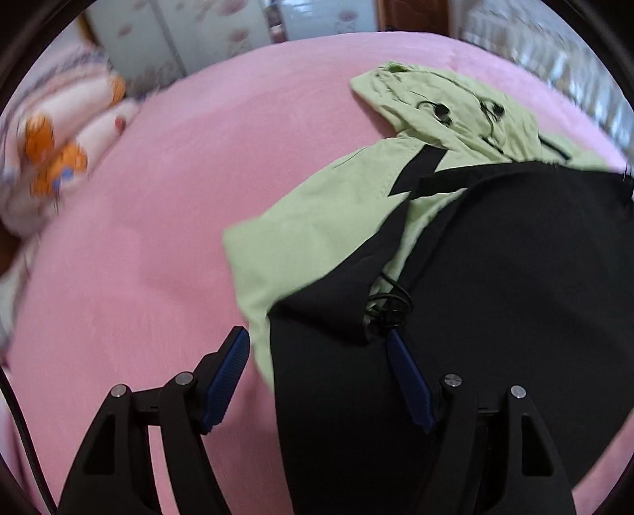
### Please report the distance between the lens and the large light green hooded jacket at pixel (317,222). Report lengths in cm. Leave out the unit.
14.7

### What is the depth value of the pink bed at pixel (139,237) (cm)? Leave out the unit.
19.1

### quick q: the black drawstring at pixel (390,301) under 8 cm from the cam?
no

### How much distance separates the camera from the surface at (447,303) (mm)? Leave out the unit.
117

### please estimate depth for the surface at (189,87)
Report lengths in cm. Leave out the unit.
47.5

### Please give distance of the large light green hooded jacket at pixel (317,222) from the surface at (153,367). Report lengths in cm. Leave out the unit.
14.8

